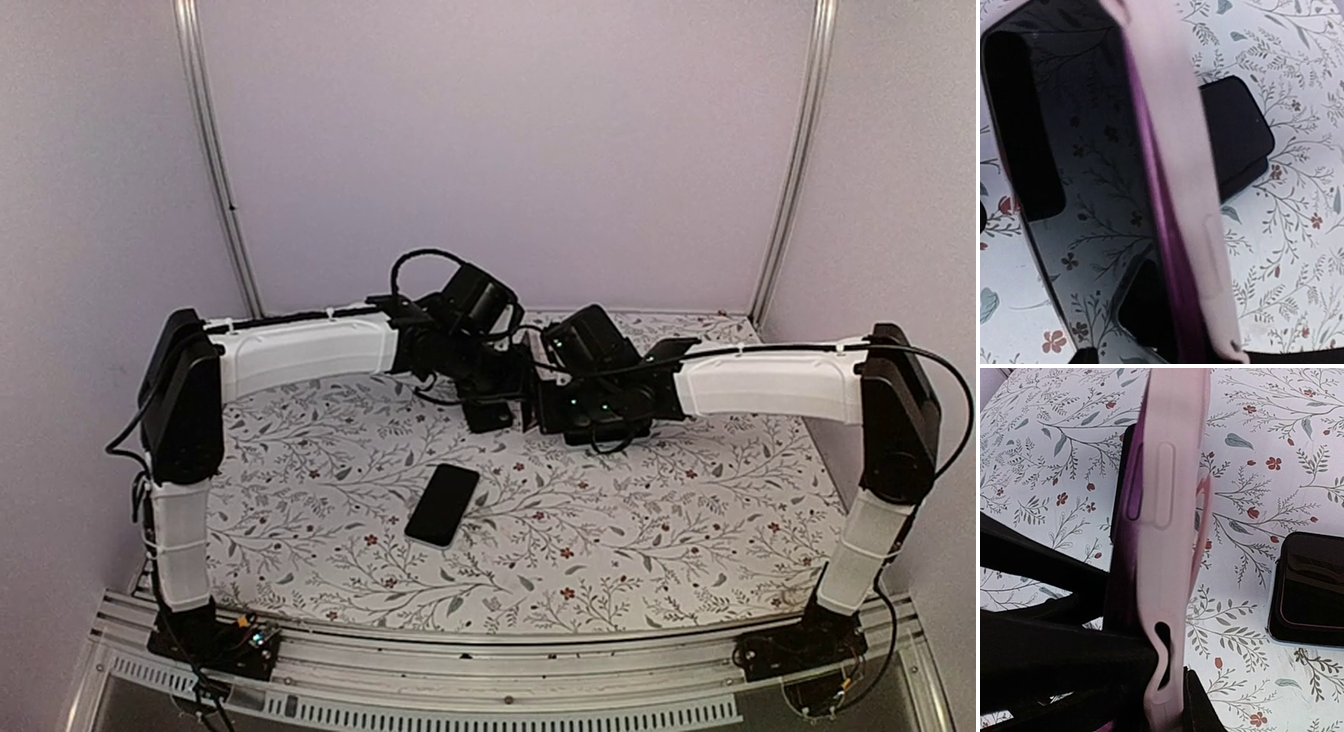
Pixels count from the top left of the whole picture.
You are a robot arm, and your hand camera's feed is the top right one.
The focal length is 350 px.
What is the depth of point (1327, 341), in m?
0.324
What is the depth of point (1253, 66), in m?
0.334
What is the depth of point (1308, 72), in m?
0.380
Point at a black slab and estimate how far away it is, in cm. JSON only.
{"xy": [1237, 133], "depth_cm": 27.3}
